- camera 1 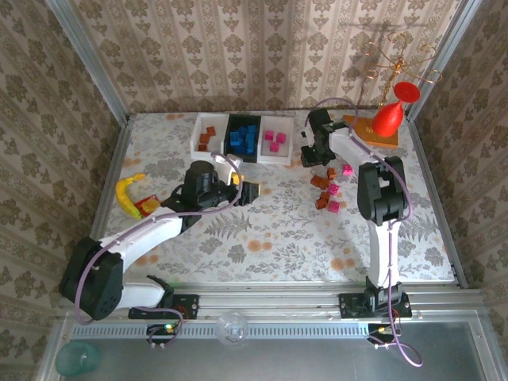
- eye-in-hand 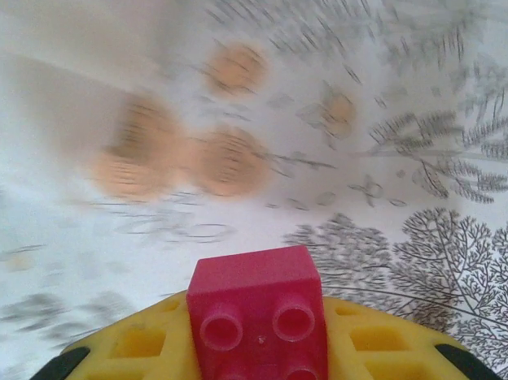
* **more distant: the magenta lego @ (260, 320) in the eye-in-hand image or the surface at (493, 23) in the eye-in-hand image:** the surface at (493, 23) in the eye-in-hand image
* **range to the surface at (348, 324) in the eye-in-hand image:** 7.1 cm
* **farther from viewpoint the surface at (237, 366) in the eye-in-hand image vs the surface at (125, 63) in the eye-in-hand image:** the surface at (125, 63) in the eye-in-hand image
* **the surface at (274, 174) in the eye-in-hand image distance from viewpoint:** 13.5 cm
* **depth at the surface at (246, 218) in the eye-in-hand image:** 13.8 cm
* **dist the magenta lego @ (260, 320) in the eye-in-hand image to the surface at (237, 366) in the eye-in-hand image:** 1.2 cm
